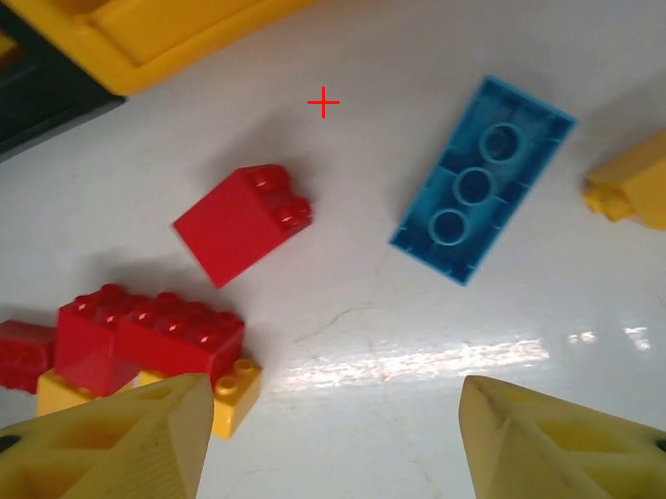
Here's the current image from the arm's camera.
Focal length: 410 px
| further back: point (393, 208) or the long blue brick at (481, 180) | Point (393, 208) |
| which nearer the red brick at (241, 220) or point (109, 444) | Point (109, 444) |
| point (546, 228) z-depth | 154mm |
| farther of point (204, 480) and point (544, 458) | Point (204, 480) |
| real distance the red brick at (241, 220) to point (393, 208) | 61mm |
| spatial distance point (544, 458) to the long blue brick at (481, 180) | 97mm |
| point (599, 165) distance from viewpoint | 144mm |
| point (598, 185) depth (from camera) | 136mm |
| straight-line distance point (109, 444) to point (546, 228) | 153mm |
